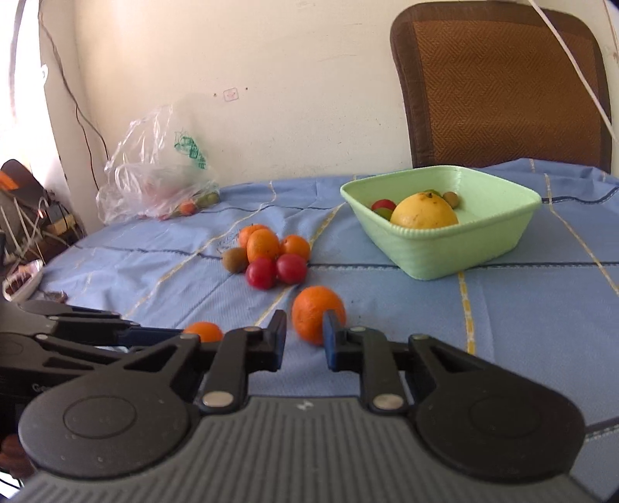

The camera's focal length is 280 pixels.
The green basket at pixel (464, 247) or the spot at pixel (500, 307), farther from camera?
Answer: the green basket at pixel (464, 247)
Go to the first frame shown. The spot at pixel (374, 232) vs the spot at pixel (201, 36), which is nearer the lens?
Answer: the spot at pixel (374, 232)
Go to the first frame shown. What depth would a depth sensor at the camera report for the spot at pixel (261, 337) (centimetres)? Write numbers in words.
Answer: ten centimetres
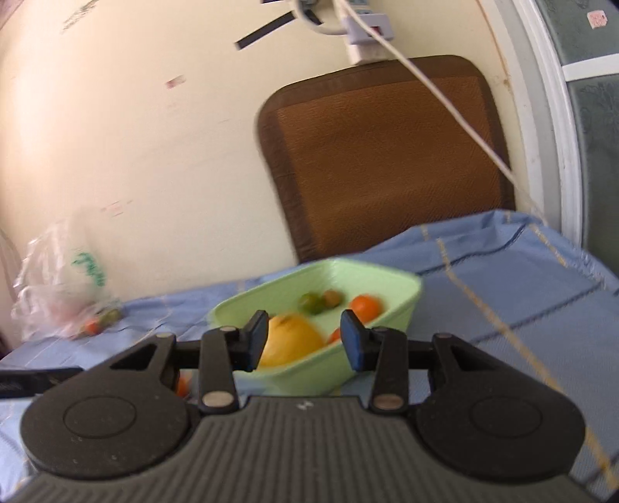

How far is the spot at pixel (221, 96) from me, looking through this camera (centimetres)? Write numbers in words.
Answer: forty centimetres
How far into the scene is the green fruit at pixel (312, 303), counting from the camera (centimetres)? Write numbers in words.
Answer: thirty-four centimetres
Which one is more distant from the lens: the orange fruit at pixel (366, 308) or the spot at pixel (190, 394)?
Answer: the orange fruit at pixel (366, 308)
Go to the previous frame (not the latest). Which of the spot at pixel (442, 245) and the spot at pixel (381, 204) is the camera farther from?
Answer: the spot at pixel (381, 204)
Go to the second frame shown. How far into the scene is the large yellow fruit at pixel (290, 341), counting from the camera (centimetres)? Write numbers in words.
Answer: twenty-one centimetres
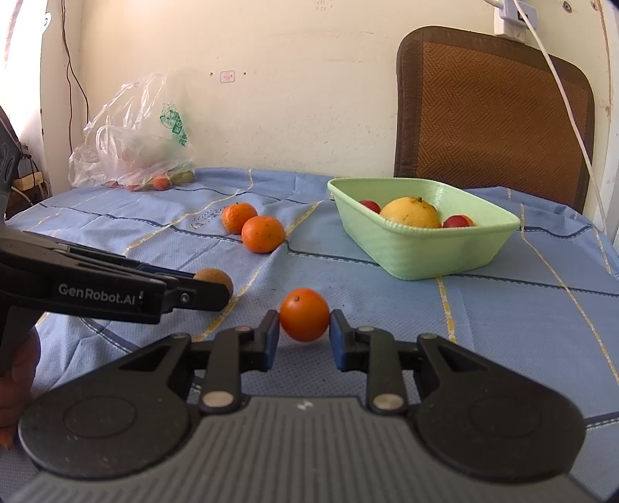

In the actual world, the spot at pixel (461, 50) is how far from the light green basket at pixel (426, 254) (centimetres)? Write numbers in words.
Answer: thirty-five centimetres
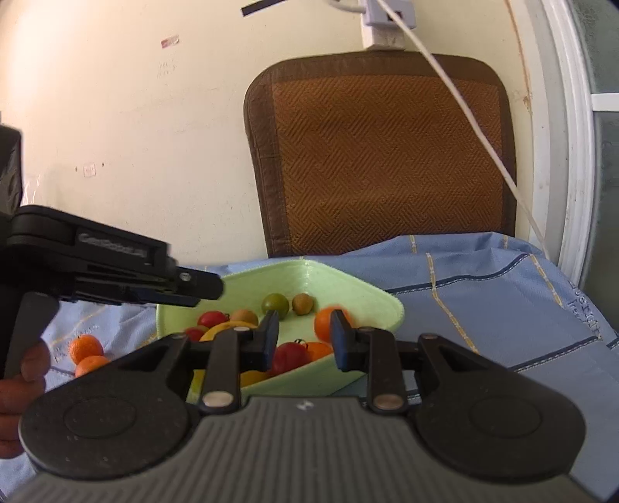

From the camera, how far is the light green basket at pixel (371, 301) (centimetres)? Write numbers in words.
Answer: twenty-four centimetres
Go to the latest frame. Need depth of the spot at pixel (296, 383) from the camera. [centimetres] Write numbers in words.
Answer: fifteen centimetres
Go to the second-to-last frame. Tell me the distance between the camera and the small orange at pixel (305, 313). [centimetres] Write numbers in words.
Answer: fourteen centimetres
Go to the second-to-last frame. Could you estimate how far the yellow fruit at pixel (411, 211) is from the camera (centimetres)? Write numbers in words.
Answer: twenty-three centimetres
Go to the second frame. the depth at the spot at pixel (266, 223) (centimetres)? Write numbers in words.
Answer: forty-six centimetres
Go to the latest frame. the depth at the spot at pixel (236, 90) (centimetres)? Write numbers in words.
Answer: thirty-five centimetres
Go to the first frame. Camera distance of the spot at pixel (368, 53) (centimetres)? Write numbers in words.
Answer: thirty-eight centimetres
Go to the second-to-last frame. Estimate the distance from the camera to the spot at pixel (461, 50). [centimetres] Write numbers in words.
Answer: thirty-one centimetres
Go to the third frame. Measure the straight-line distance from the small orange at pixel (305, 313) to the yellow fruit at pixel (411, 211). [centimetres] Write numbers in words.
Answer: fourteen centimetres
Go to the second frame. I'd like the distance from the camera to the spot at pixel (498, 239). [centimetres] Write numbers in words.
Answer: thirty-six centimetres
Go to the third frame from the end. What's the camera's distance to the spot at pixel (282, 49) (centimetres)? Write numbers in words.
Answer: thirty-seven centimetres
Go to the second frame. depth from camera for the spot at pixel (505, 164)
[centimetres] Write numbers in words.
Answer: thirty-eight centimetres
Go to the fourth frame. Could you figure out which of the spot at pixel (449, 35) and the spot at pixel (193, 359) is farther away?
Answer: the spot at pixel (449, 35)
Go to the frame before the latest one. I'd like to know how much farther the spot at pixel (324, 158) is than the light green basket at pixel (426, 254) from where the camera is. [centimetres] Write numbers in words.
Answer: twenty-nine centimetres
